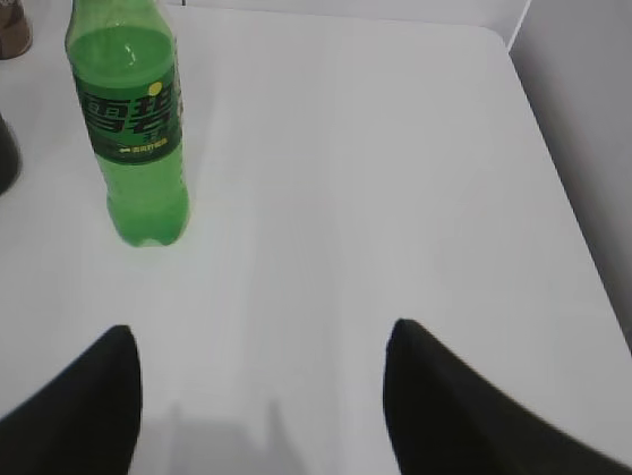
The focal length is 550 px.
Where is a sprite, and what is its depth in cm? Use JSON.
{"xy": [119, 40], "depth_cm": 28.4}
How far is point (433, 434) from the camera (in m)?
0.097
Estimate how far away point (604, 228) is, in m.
0.471
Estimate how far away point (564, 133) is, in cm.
54.8
